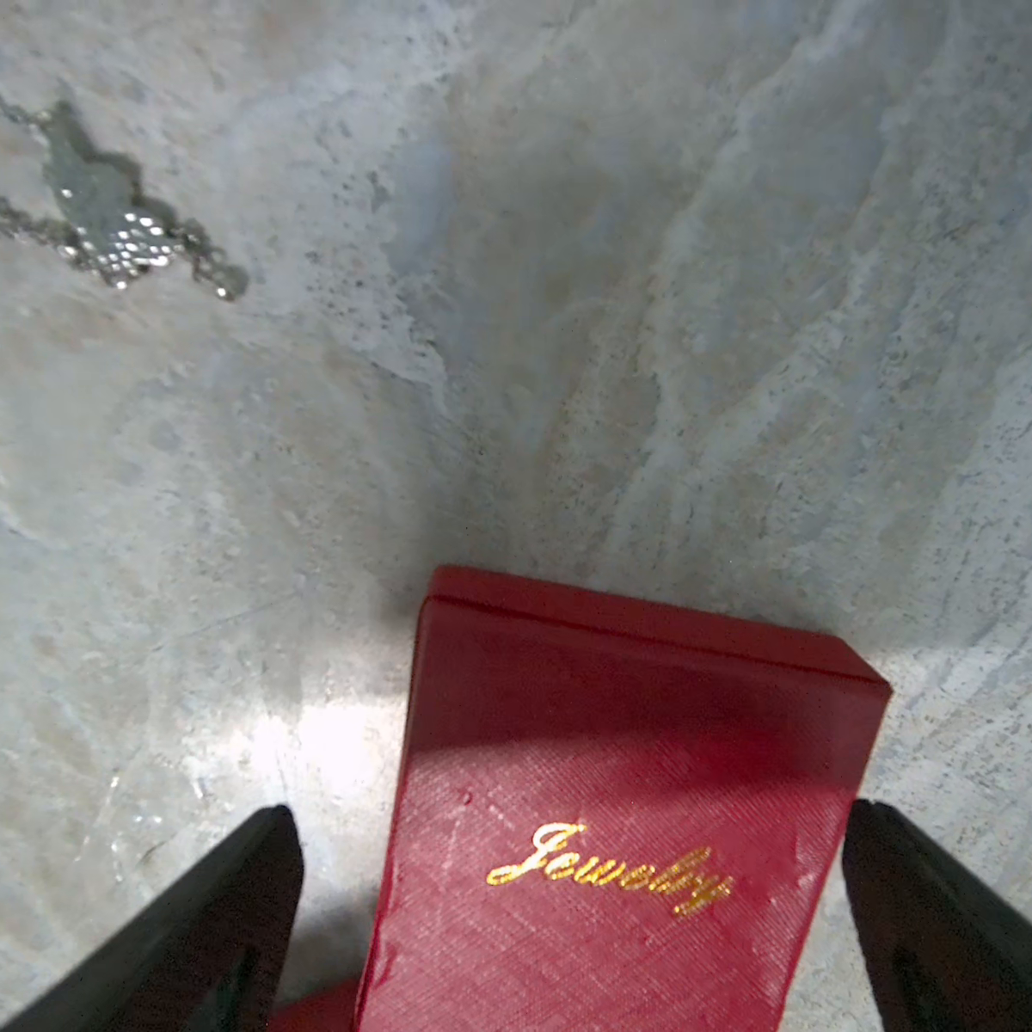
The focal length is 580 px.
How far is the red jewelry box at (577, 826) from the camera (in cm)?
10.4
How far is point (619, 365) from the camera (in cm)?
10.6
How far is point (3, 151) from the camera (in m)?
0.091
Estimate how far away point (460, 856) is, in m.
0.101
